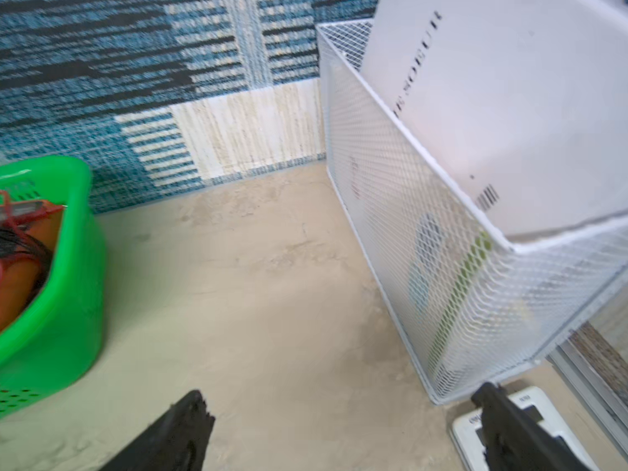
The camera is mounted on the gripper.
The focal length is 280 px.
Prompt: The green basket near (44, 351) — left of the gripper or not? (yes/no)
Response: Yes.

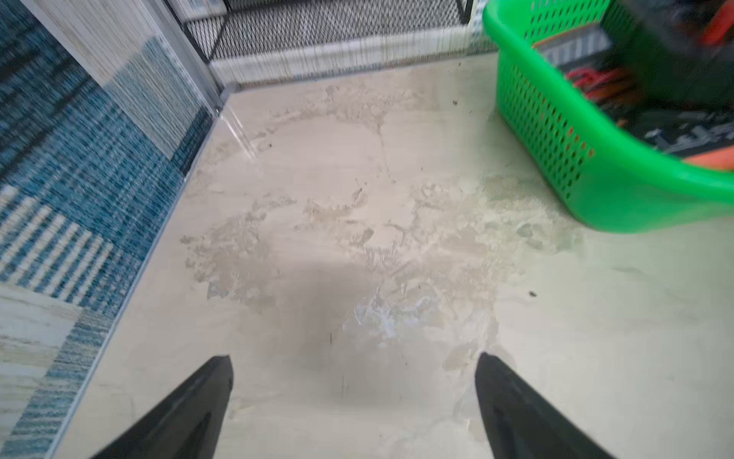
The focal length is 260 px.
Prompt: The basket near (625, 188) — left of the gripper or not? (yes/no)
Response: No.

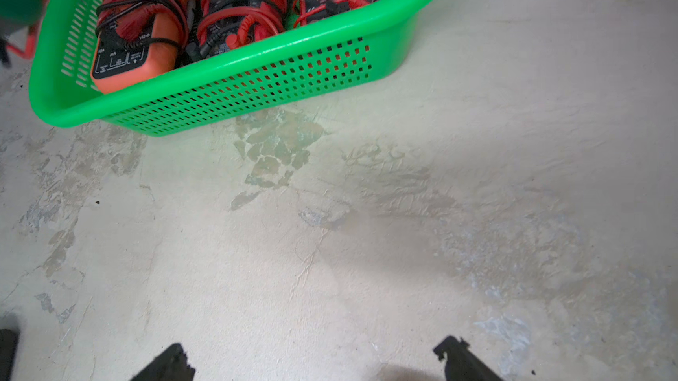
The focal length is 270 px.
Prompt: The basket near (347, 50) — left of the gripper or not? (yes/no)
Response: No.

